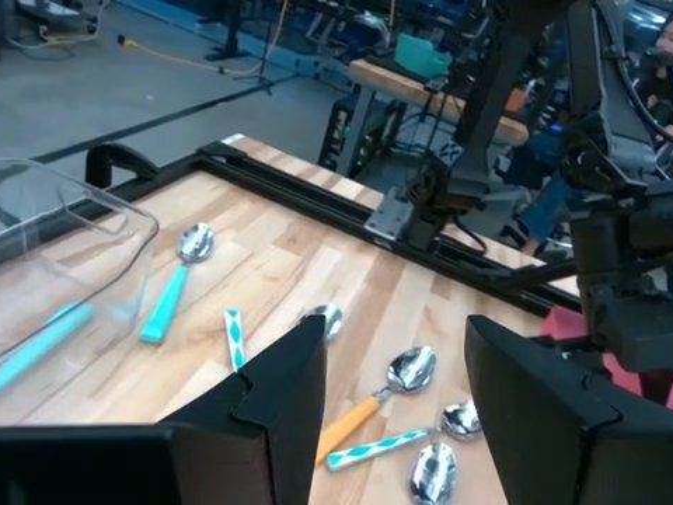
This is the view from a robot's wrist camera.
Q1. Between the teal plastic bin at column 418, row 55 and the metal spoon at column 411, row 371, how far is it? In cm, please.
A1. 189.6 cm.

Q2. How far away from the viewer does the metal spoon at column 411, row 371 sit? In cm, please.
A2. 47.1 cm.

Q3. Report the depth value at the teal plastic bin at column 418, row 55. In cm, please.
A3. 204.7 cm.

